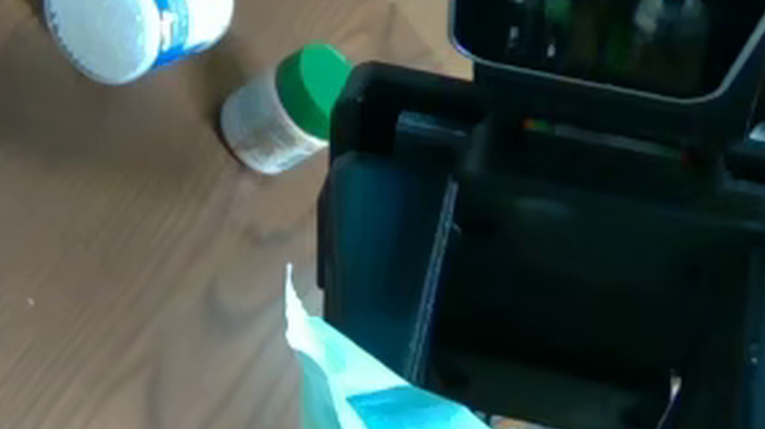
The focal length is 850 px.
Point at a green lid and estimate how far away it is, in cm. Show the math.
Position in the image: (315, 69)
Edges: (296, 124), (322, 45)
Size in the image = sqrt((322 - 296)^2 + (124 - 45)^2) = 83 px
Real size ≈ 5.9 cm
Depth = focal length * real size / size in the image = 850 * 5.9 / 83 = 60.4 cm
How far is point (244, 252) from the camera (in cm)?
57.7
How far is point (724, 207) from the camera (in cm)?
14.3
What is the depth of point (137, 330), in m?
0.483
